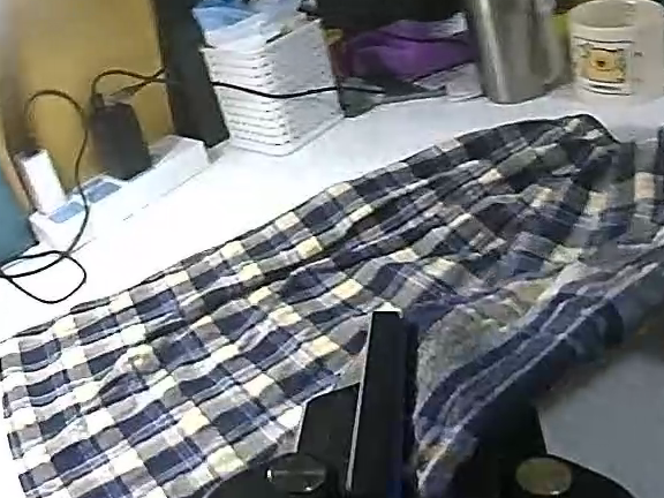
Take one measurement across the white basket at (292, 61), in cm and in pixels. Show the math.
Physical span ≈ 11.9 cm
Opposite edges: (221, 107), (332, 75)
Span in pixels = √((332 − 221)² + (107 − 75)²) = 116 px
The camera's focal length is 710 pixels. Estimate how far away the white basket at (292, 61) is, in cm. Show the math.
Distance from the camera = focal length × physical span ÷ span in pixels = 710 × 11.9 ÷ 116 = 72.8 cm
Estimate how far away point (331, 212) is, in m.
0.551
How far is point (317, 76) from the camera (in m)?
0.708
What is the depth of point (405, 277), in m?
0.474
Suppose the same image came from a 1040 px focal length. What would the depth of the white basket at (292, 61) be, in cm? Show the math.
Distance from the camera = focal length × physical span ÷ span in pixels = 1040 × 11.9 ÷ 116 = 106.7 cm
